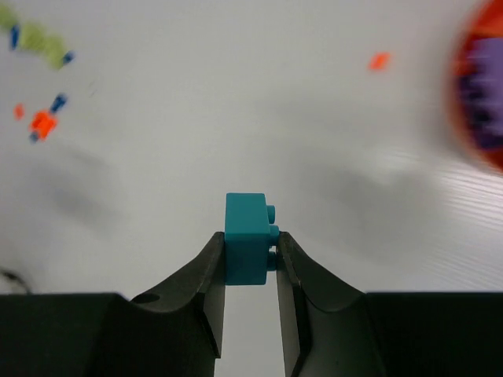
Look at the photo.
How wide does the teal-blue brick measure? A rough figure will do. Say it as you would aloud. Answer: two centimetres
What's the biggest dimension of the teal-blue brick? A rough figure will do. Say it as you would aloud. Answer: five centimetres
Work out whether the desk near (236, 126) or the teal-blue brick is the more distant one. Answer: the desk
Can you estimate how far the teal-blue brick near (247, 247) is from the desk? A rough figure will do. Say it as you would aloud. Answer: twenty-nine centimetres
